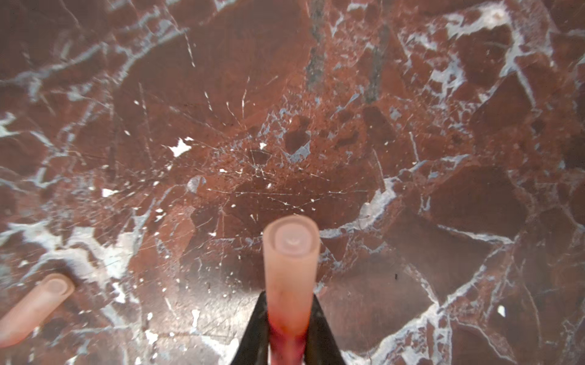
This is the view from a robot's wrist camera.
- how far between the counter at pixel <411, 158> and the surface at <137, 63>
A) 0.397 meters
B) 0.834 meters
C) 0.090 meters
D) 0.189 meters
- D) 0.189 meters
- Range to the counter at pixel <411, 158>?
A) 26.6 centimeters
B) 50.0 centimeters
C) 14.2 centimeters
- C) 14.2 centimeters
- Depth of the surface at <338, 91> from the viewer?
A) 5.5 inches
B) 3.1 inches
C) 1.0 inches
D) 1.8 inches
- A) 5.5 inches
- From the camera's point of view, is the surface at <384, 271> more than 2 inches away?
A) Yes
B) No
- A) Yes
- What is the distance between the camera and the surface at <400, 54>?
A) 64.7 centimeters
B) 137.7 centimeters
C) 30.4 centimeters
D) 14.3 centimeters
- D) 14.3 centimeters
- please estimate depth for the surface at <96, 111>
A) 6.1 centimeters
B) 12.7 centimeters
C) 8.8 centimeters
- B) 12.7 centimeters
